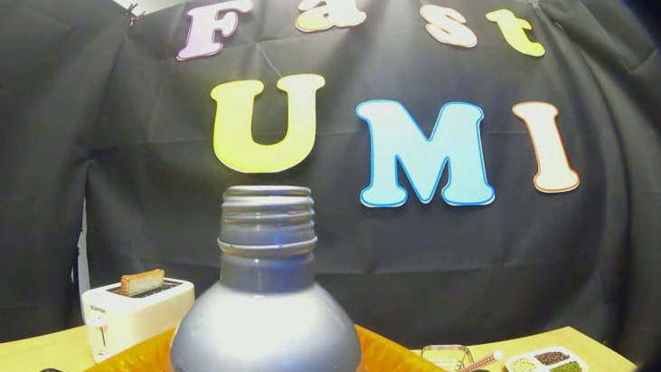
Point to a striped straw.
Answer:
(482, 363)

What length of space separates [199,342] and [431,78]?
2.684 ft

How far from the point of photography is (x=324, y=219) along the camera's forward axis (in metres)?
0.658

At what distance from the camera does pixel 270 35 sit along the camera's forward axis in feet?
2.581

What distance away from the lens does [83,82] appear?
2.272 ft

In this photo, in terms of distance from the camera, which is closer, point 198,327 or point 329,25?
point 198,327

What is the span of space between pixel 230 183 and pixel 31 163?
2.031ft

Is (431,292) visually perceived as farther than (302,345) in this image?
Yes

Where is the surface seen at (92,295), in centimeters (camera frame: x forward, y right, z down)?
(28.8, -32.6, 17.5)

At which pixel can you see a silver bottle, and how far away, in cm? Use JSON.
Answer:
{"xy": [265, 358], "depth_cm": 6.4}

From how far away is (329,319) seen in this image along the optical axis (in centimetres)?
8.1

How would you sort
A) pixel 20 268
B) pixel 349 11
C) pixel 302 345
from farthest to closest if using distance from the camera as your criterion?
pixel 349 11, pixel 20 268, pixel 302 345

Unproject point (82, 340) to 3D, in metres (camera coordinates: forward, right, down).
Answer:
(0.320, -0.431, 0.322)

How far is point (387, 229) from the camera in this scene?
0.644m

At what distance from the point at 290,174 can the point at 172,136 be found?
1.214 ft

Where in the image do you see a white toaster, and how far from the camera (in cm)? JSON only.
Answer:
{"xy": [134, 315], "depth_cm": 30.0}

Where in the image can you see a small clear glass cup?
(446, 357)

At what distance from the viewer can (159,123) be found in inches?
29.39

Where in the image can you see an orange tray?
(396,367)

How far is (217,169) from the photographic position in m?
0.701

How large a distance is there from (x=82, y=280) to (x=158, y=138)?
0.605m

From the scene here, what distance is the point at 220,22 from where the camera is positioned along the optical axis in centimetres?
82.2
